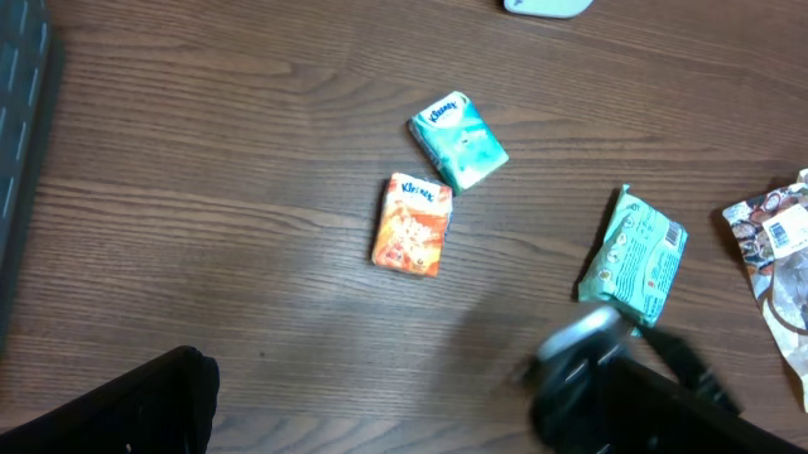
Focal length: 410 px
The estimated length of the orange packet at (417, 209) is 7 cm.
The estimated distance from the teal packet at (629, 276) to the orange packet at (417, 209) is 19 cm.
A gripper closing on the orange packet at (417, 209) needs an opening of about 5 cm.
